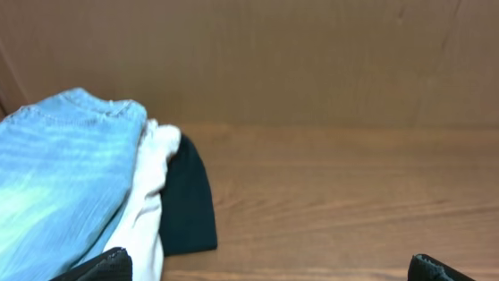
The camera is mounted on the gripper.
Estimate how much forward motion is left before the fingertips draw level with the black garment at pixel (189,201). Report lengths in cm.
25.2 cm

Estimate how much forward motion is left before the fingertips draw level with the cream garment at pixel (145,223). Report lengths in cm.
18.3 cm

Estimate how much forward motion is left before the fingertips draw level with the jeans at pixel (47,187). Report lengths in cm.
21.7 cm

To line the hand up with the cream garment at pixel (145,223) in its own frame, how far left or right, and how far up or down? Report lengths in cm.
Left by 13.8 cm and down by 12.7 cm

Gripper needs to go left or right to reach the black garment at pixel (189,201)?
Left

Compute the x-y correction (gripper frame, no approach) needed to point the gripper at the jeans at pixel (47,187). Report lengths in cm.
Left by 26.2 cm and down by 10.2 cm

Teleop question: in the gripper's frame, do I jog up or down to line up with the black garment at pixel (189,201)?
Down

